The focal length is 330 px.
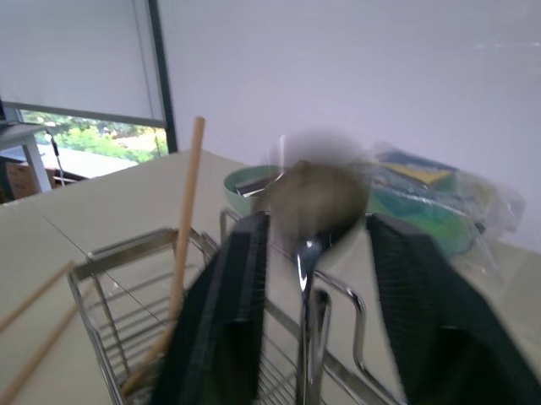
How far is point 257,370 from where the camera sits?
0.229 ft

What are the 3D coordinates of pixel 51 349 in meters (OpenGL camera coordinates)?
(-0.209, -0.144, -0.321)

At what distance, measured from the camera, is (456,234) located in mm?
424

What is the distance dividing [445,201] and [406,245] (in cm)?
39.4

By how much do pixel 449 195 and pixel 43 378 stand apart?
1.590ft

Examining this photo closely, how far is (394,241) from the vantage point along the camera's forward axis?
82mm

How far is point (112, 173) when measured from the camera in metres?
0.776

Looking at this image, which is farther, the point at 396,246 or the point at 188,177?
the point at 188,177

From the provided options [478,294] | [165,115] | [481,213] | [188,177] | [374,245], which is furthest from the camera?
[165,115]

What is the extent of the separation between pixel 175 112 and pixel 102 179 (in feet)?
1.217

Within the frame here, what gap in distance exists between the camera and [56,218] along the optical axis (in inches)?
23.18

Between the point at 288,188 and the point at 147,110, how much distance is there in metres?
1.094

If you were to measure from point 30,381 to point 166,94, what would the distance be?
88.7cm

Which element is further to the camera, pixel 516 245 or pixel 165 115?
pixel 165 115

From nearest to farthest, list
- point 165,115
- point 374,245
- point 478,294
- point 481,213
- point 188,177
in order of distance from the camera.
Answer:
point 478,294
point 374,245
point 188,177
point 481,213
point 165,115

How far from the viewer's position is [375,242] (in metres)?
0.095

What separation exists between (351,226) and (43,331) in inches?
14.43

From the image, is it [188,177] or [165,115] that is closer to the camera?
[188,177]

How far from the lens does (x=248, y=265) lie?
7.3 centimetres

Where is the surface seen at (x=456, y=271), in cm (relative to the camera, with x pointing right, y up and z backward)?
(4.1, -1.5, -7.1)

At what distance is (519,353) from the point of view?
0.061 m

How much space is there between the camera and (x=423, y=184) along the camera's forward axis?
438 mm

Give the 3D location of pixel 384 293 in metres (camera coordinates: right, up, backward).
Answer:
(0.031, -0.024, -0.086)
